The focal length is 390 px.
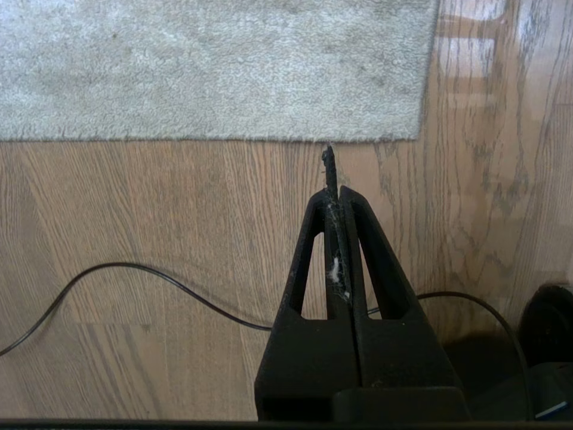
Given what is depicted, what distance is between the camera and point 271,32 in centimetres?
40.4

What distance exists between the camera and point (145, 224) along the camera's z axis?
515 mm

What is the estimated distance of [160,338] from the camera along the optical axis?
59.3cm

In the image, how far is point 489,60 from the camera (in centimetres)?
41.0

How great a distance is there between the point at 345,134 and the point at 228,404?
0.477m

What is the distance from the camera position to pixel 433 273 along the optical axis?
1.704 ft

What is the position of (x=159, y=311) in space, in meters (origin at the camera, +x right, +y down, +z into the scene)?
(-0.184, 0.141, 0.573)

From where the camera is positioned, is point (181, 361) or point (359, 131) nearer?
point (359, 131)

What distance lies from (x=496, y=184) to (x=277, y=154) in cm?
27.0

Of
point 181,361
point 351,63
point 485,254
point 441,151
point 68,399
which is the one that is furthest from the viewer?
point 68,399

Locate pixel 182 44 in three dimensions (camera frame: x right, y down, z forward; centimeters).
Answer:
(-10.9, -18.0, 41.7)

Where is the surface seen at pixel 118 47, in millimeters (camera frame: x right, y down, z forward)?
(-178, -178, 423)

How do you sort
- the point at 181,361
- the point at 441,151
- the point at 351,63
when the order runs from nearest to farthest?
1. the point at 351,63
2. the point at 441,151
3. the point at 181,361

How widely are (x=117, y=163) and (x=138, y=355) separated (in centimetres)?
30.9

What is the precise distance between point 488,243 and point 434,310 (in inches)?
4.81

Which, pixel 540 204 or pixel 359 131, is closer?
pixel 359 131

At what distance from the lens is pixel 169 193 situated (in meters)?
0.495

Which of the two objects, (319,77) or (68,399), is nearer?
(319,77)

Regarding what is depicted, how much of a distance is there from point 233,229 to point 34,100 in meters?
0.271

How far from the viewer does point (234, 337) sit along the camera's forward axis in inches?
22.83

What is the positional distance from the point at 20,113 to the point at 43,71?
60 millimetres

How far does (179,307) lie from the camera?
22.31 inches

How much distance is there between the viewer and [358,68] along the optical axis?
1.322 feet
